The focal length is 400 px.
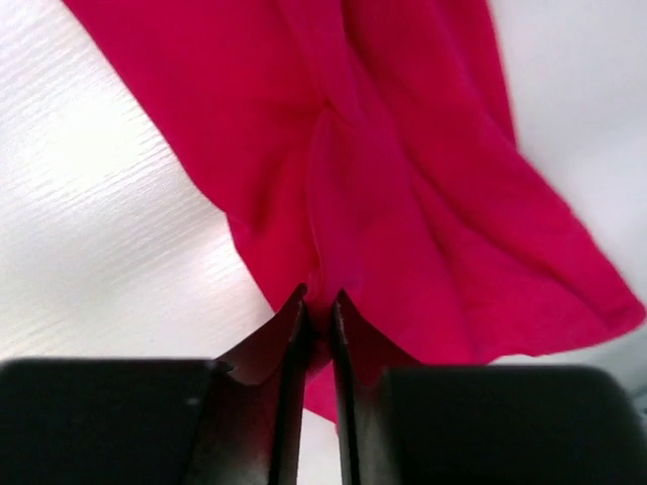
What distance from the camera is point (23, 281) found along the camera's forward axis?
0.664 ft

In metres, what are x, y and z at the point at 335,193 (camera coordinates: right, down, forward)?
(0.005, -0.024, 0.195)

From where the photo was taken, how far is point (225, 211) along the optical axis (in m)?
0.197

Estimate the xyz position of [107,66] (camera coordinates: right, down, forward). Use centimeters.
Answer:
(-9.5, -7.7, 17.1)

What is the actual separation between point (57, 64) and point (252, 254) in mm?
121

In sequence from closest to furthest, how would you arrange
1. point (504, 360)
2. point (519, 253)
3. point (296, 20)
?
point (296, 20) → point (519, 253) → point (504, 360)

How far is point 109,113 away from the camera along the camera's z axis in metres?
0.179

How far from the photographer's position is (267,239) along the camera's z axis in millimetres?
208

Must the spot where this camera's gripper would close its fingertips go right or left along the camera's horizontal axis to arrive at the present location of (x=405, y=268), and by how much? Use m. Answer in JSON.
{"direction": "right", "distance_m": 0.047}

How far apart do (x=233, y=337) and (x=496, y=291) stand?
16.0 centimetres

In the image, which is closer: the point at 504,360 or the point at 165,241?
the point at 165,241

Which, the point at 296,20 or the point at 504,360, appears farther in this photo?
the point at 504,360

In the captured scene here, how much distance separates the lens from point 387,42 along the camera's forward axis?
0.180 meters

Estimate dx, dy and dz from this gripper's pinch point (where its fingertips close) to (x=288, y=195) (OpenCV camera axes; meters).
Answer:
(-0.015, -0.041, 0.047)

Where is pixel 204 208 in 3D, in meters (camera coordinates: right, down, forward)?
(-0.062, -0.017, 0.203)

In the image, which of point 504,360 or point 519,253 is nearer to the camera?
point 519,253

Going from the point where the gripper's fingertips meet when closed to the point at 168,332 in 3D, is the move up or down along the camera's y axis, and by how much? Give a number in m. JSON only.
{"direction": "down", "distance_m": 0.035}

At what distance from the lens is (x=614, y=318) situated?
249 millimetres

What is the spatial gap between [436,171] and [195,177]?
122mm

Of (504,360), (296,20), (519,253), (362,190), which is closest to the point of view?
(296,20)

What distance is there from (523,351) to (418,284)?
0.095 m

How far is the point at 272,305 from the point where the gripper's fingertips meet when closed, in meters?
0.086

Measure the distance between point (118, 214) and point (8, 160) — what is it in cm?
5.1

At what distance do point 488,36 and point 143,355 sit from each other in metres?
0.252

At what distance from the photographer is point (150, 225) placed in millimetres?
202

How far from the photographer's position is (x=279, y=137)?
0.190 m

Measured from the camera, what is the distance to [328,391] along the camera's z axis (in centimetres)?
23.7
